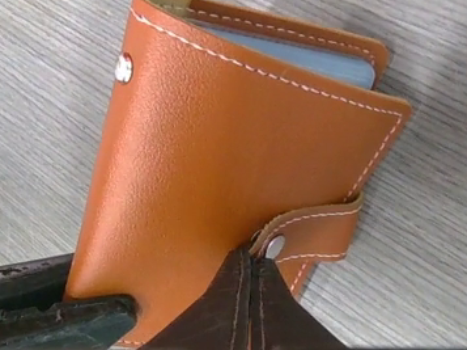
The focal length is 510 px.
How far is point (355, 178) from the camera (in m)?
0.143
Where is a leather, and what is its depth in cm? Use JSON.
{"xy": [230, 143], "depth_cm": 12.0}
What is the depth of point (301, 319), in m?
0.096
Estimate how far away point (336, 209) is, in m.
0.146
